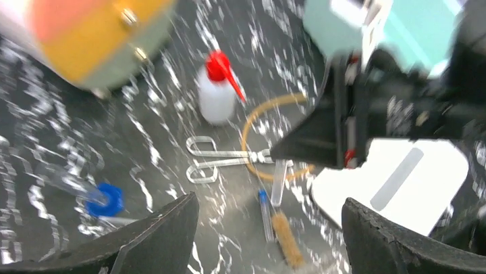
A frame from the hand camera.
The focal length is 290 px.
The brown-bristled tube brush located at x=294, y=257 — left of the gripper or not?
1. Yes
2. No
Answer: 2
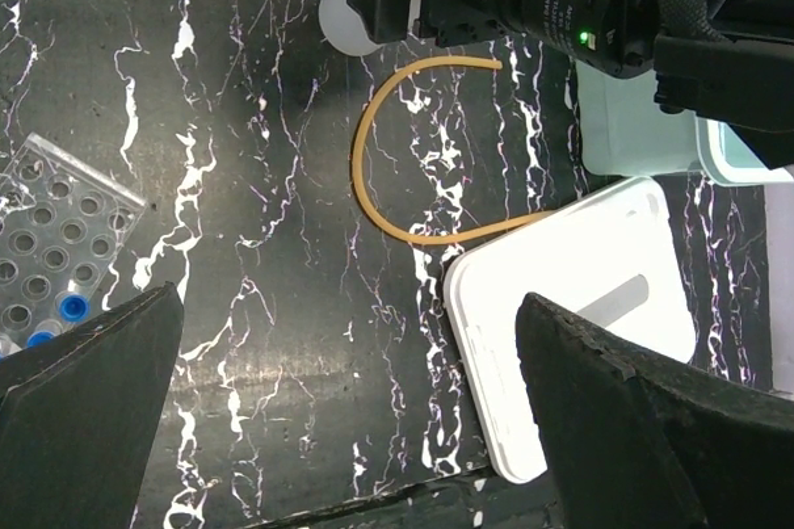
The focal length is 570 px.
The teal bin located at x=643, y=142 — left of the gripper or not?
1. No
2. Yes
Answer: 1
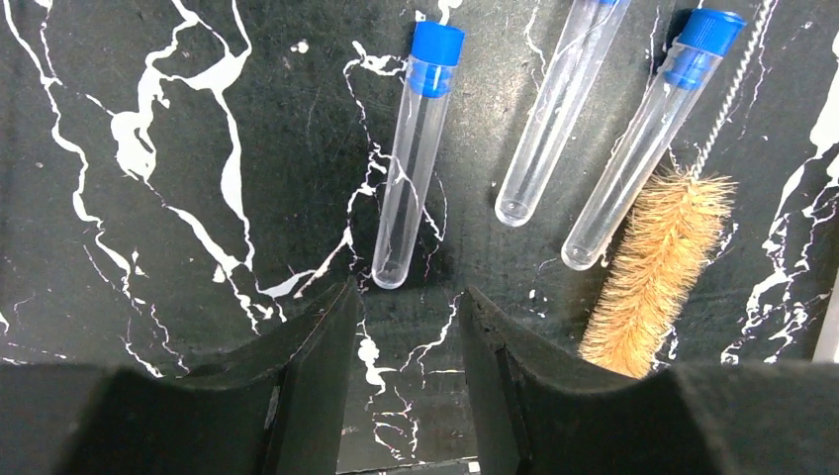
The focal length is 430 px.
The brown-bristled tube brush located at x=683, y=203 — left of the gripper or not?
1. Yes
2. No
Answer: 2
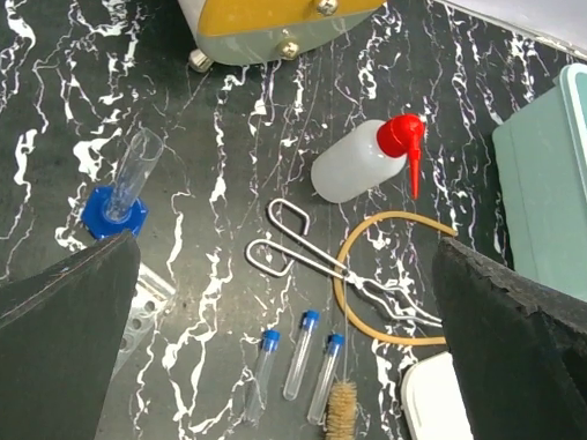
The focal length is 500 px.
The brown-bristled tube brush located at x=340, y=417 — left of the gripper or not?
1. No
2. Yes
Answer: 1
